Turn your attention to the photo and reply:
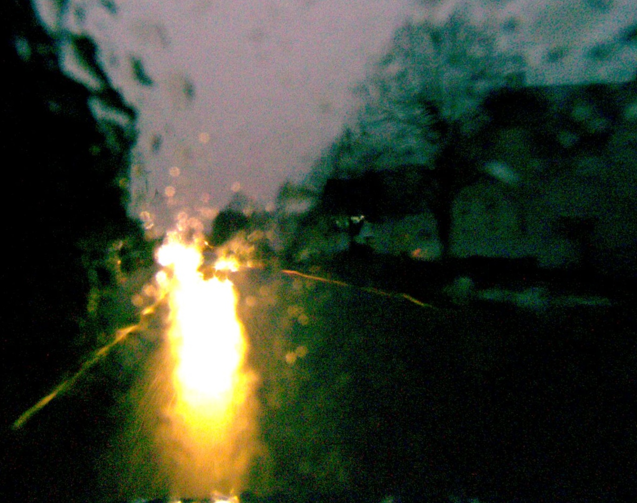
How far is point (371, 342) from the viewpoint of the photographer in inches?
338

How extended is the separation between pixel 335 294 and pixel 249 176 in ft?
96.3

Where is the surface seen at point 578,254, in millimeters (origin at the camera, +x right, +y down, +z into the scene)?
(11354, 154, 24326)

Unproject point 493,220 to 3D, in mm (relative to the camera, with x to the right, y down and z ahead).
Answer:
(9540, -1720, 29597)

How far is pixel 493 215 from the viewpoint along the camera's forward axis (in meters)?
29.6

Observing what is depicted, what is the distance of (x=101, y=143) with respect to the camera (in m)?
10.6

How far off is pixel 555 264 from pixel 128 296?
62.3ft

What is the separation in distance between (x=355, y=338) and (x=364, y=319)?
2586mm

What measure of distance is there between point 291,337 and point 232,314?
3.36 m

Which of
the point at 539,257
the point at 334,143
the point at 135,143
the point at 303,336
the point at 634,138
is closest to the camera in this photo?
the point at 303,336

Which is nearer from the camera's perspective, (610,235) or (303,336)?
(303,336)

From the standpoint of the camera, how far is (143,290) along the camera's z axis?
1902 centimetres

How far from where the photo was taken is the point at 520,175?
1057 inches

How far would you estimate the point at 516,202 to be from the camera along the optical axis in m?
26.9

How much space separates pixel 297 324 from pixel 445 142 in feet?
45.5

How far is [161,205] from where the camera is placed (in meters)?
39.3

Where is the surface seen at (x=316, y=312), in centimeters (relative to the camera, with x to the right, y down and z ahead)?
(-13, 155, 1237)

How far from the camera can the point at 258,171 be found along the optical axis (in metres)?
44.3

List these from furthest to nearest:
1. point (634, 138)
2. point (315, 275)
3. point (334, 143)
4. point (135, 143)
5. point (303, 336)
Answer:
point (334, 143) > point (315, 275) > point (634, 138) > point (135, 143) > point (303, 336)

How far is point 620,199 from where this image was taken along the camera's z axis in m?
21.3

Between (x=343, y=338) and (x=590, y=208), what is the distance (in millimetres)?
22852

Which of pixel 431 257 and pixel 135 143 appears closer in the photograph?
pixel 135 143
